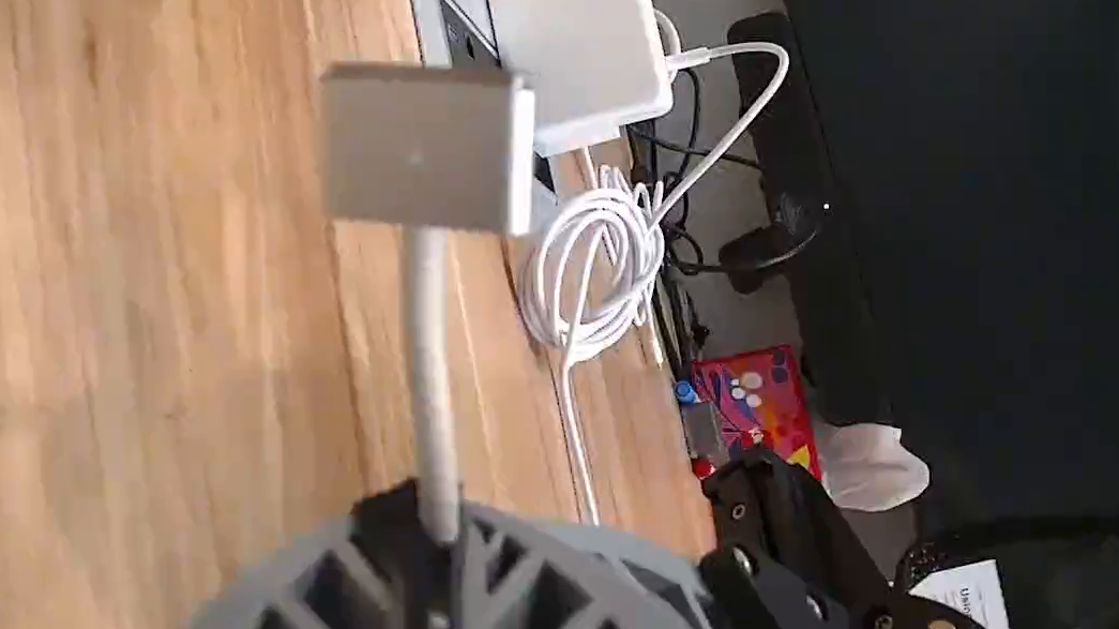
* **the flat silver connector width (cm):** 2.1
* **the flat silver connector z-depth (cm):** 10.1
